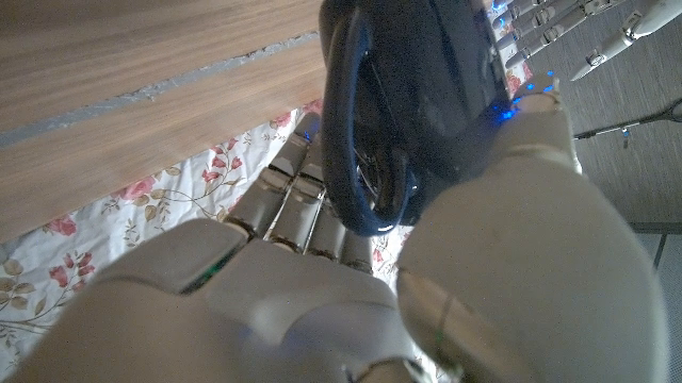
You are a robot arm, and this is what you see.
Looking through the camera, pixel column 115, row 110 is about 0.202 meters away.
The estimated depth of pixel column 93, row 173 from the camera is 0.279 meters.
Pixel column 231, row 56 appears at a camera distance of 0.225 meters.
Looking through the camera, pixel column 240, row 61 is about 0.237 meters away.
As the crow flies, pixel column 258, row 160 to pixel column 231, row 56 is 0.259 meters.
